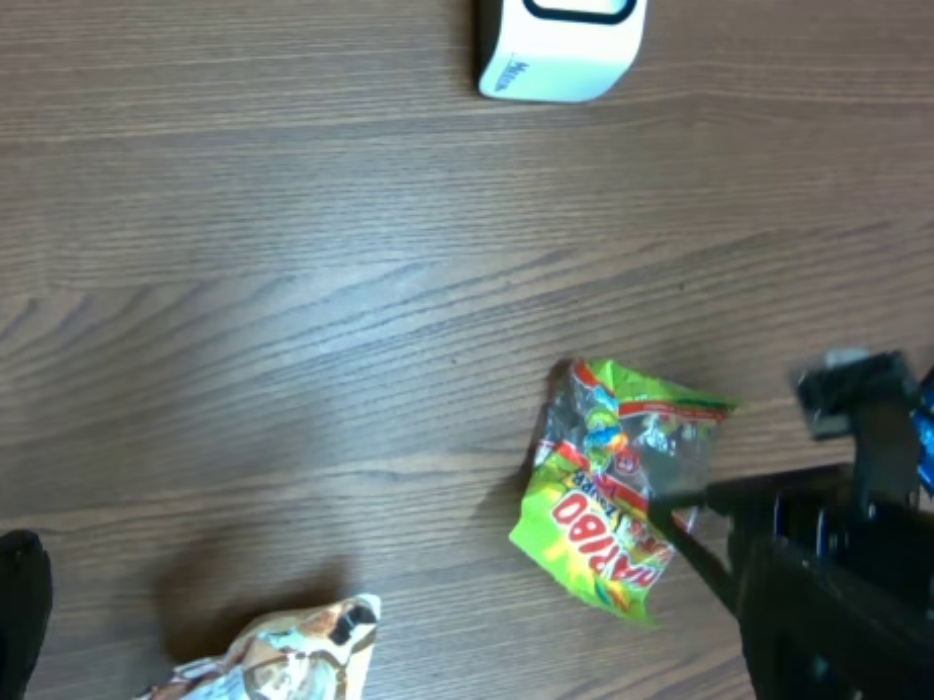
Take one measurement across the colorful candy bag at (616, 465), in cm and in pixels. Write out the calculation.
Real span ≈ 14.9 cm
Edge pixels: (566, 588), (653, 378)
Span in the image = √((653 - 566)² + (588 - 378)²) = 227 px
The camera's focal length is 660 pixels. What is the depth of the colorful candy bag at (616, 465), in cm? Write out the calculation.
Distance = focal length × real span / span in the image = 660 × 14.9 / 227 = 43.3 cm
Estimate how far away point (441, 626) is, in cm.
41.5
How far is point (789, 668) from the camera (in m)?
0.078
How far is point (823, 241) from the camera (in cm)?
48.4
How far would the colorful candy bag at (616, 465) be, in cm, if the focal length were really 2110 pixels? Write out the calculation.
Distance = focal length × real span / span in the image = 2110 × 14.9 / 227 = 138.5 cm
